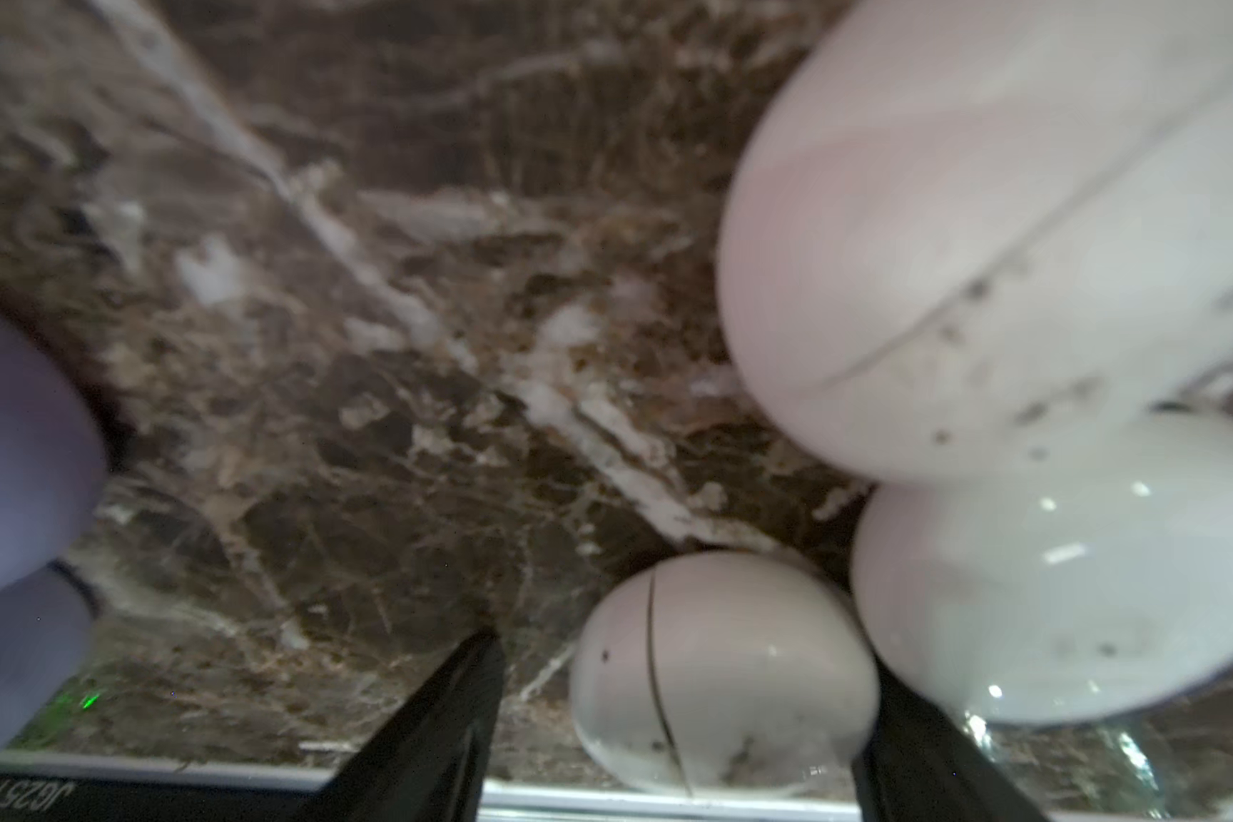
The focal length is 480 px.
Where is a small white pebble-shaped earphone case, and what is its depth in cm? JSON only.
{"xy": [722, 670], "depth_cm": 6.4}
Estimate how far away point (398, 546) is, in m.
0.079
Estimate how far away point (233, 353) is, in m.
0.060
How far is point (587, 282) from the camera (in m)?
0.055
